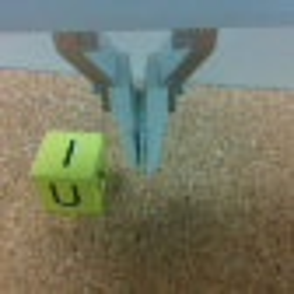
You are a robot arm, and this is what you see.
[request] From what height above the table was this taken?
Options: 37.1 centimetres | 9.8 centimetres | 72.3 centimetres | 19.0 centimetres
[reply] 19.0 centimetres
